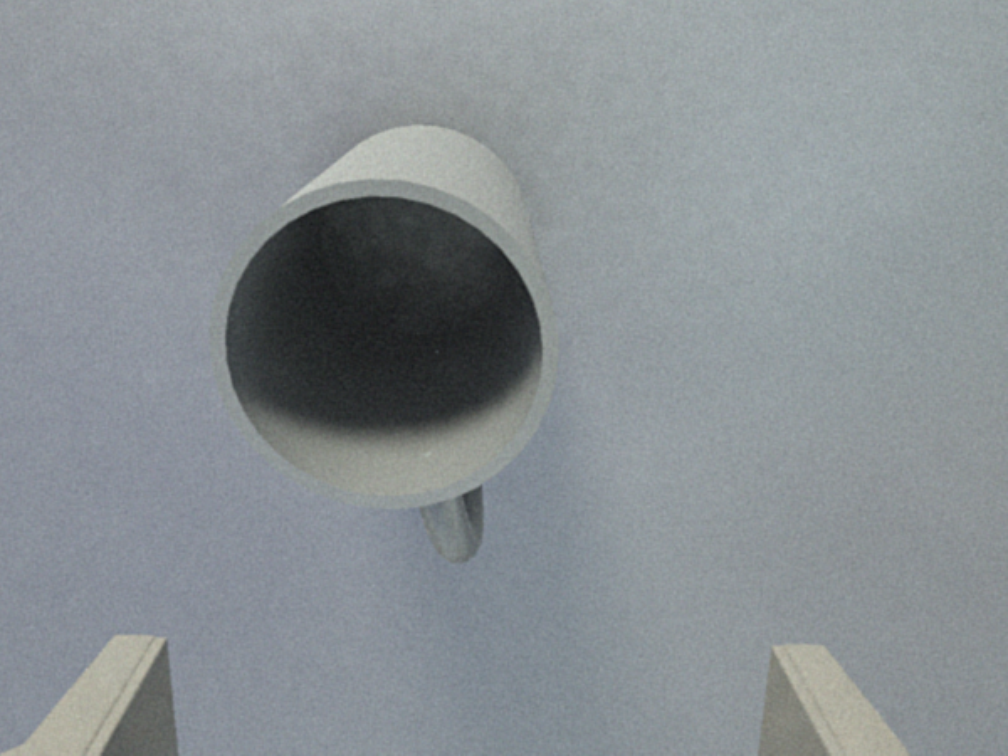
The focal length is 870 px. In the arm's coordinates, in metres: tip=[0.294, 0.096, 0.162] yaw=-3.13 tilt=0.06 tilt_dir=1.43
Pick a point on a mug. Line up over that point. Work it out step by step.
Mug: pixel (392, 331)
Spot straight below the gripper: (477, 333)
Gap right in the image ≈ -0.026 m
Gap up in the image ≈ 0.002 m
Image right, in the arm's axes = (cos(yaw), sin(yaw)) = (cos(-3.13), sin(-3.13)) = (-1.000, -0.012)
Image up, in the arm's axes = (-sin(yaw), cos(yaw)) = (0.012, -1.000)
Move = gap right × image right + gap up × image up = -0.026 × (-1.000, -0.012) + 0.002 × (0.012, -1.000) = (0.026, -0.002) m
New position = tip + move = (0.294, 0.096) + (0.026, -0.002) = (0.320, 0.094) m
Distance to move = √(0.026² + (-0.002)²) = 0.026 m
Lined up before moving (within 0.02 m)? 0.026 ≥ 0.02, so no
